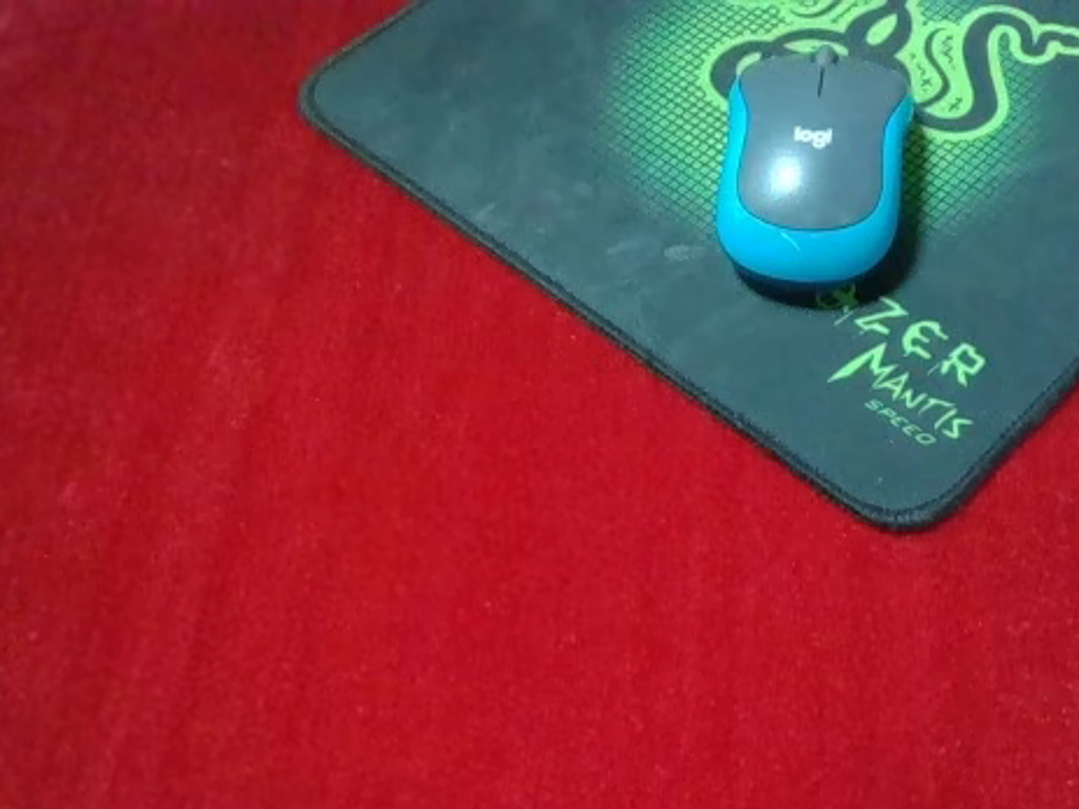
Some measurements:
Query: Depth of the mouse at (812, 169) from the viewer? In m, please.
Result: 0.42 metres
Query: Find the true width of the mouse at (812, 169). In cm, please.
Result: 5 centimetres
